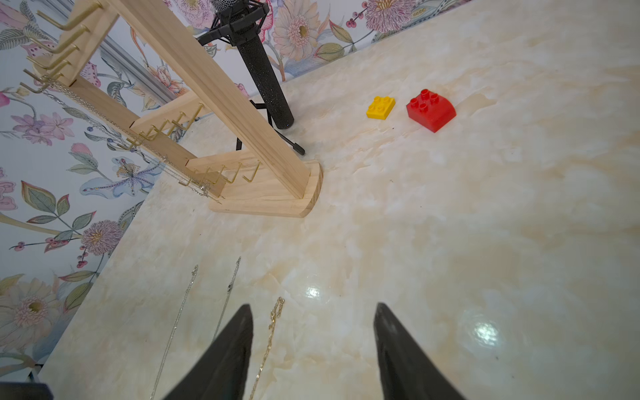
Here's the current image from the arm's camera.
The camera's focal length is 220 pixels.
how far from the jewelry display stand at [250, 190] are the gripper tips right now
(in centimetres) Roughly is fine.
=> 33 cm
how far from the gold hook at [70, 25] are the gripper tips right now
(in centimetres) Roughly is fine.
=> 28 cm
